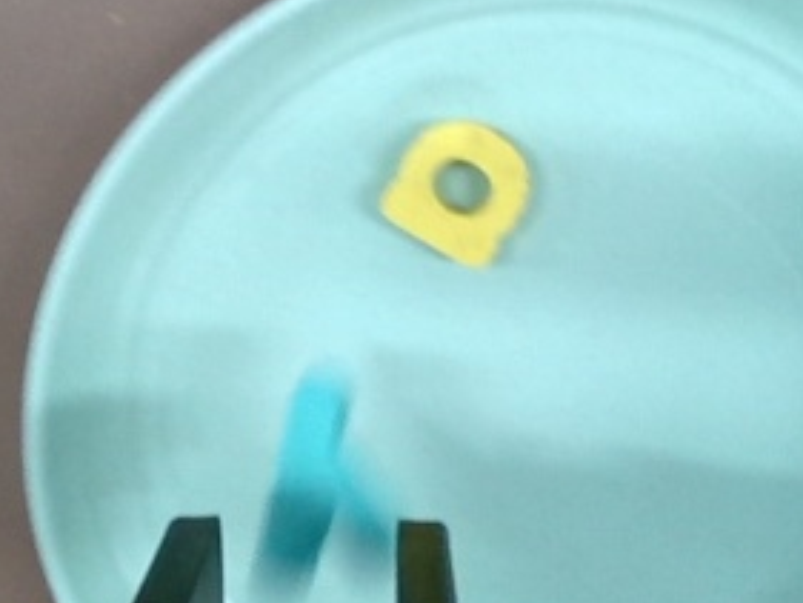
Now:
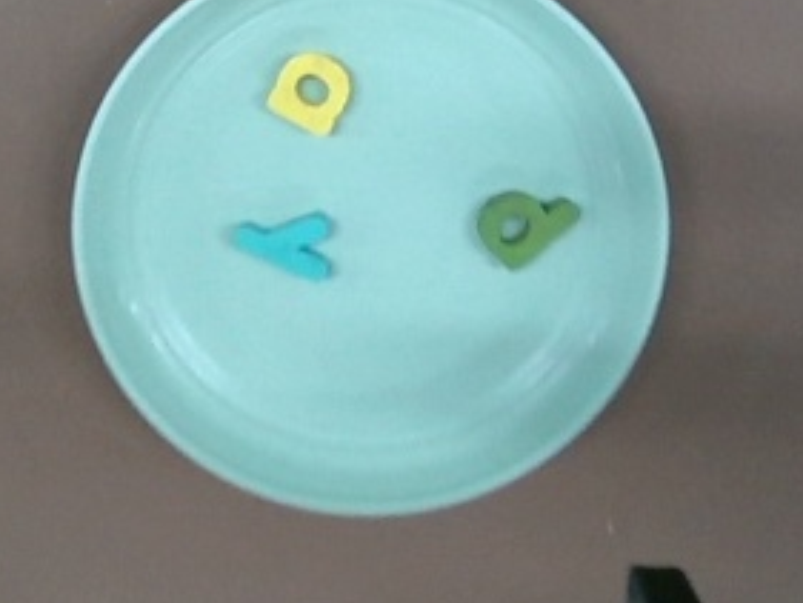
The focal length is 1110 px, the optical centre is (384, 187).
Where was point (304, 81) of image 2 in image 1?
[448, 170]
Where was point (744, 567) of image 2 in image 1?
out of view
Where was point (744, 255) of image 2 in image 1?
out of view
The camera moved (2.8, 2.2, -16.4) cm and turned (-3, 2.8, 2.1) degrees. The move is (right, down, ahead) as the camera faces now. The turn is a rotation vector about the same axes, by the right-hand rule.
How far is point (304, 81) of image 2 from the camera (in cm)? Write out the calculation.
Match in image 1: (448, 170)
Lens distortion: small
With the camera's turn undone = (448, 170) rotated by (3, -2.8, -2.1) degrees = (392, 110)
Parallax in x = 392 - 304 = 88 px
Pixels from centre = 392 - 384 = 8 px
Depth = (focal length * move right - pixels from centre * move ahead) / parallax = (1110 * 2.8 - 8 * (-16.4)) / 88 = (3108 - (-131.2)) / 88 = 3239.2 / 88 = 36.8 cm
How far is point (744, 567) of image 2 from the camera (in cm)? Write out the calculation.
Match in image 1: out of view, so can't triangulate
Depth ~ 42.7 cm
